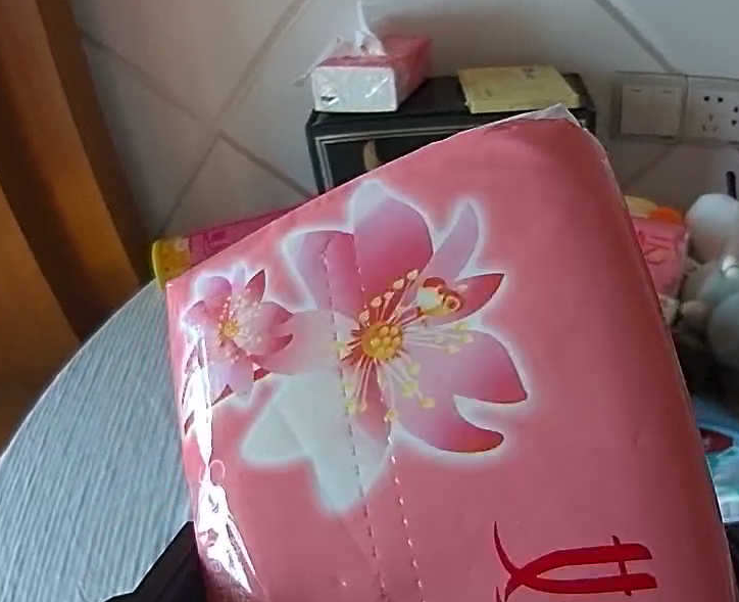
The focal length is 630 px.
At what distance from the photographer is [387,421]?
0.09 meters

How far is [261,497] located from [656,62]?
0.68 m

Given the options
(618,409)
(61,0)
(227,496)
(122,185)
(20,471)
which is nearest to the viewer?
(618,409)

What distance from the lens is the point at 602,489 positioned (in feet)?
0.24

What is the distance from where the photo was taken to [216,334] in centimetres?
11.1

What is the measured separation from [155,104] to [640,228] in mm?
625

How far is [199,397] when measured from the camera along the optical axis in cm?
10.9

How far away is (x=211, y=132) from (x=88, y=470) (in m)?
0.44

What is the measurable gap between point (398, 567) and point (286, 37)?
700mm

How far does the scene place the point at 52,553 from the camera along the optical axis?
48.6cm

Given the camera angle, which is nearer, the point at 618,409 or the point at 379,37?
the point at 618,409

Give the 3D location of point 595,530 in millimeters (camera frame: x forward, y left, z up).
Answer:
(72, -28, -29)

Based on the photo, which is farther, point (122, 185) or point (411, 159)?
point (122, 185)

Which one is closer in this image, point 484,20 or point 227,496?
point 227,496

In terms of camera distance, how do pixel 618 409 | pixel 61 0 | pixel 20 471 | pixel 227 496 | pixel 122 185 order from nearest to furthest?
pixel 618 409 → pixel 227 496 → pixel 20 471 → pixel 61 0 → pixel 122 185

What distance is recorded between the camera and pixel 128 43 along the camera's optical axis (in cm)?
71.2

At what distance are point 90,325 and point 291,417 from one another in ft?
2.87

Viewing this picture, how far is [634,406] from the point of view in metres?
0.08

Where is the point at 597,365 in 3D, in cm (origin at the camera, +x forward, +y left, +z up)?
(7.9, -3.0, -0.8)

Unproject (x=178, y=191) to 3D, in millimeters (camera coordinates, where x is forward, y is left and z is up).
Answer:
(848, 270, 153)

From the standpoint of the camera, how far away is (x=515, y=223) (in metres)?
0.09

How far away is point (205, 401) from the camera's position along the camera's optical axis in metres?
0.11

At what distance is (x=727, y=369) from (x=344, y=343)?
0.34 metres
